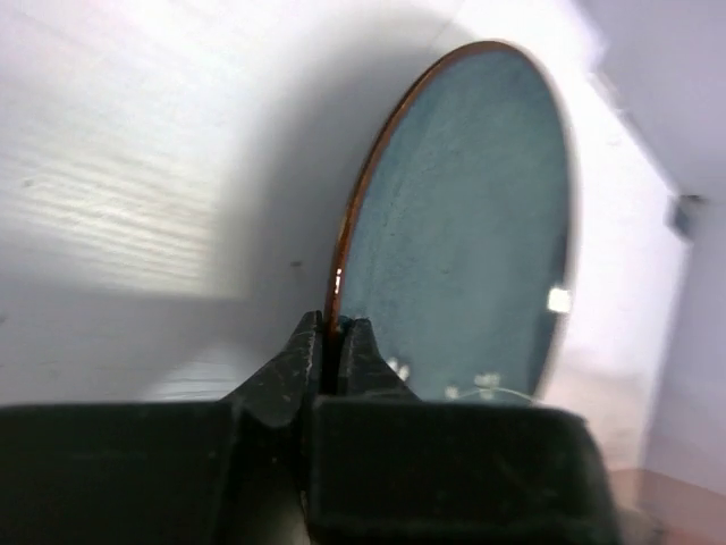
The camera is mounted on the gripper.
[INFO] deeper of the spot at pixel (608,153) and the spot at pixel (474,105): the spot at pixel (608,153)
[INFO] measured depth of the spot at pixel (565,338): 341 mm
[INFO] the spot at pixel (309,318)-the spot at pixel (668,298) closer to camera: the spot at pixel (309,318)
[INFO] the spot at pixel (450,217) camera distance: 195 mm
